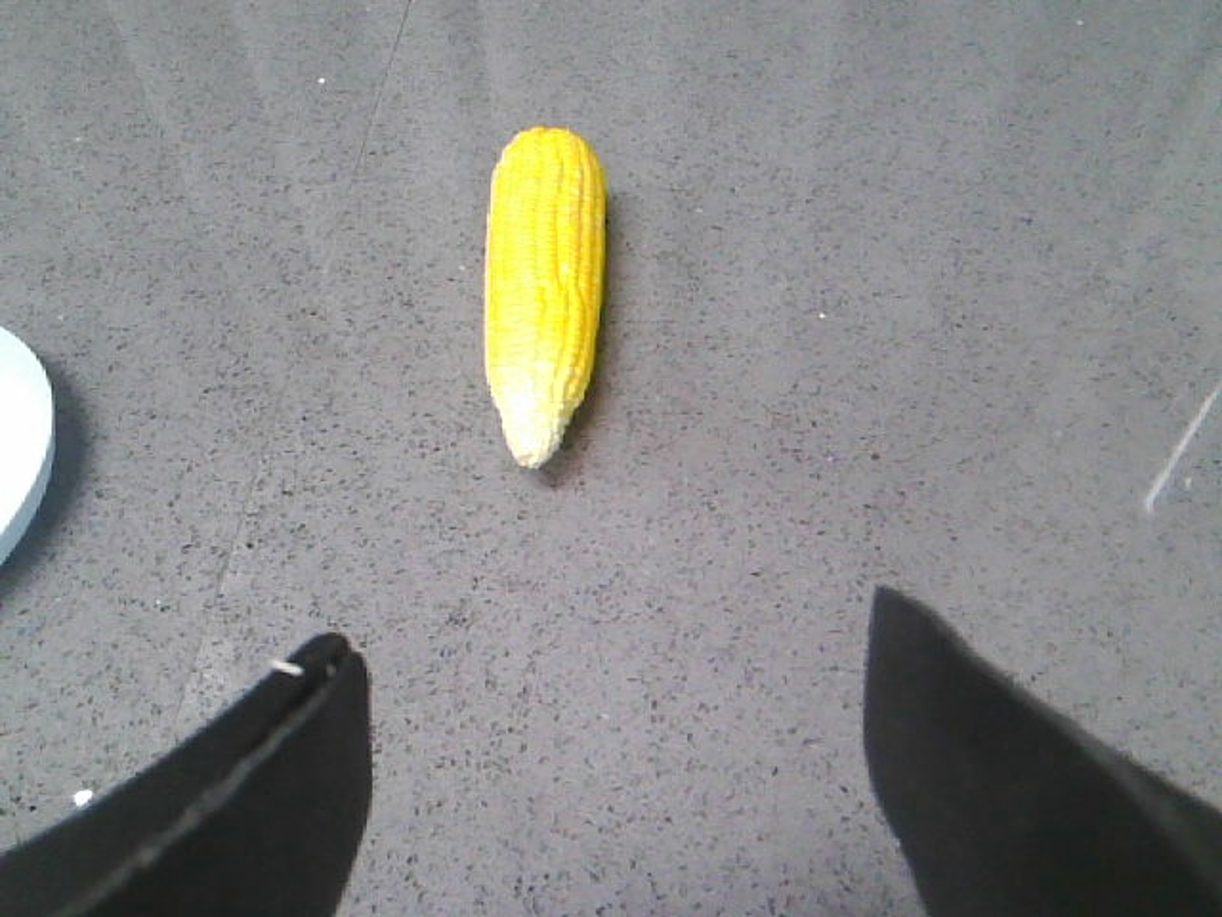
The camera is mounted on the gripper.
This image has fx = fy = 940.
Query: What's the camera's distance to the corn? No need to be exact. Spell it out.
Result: forty centimetres
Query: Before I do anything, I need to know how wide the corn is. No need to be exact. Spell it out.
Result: five centimetres
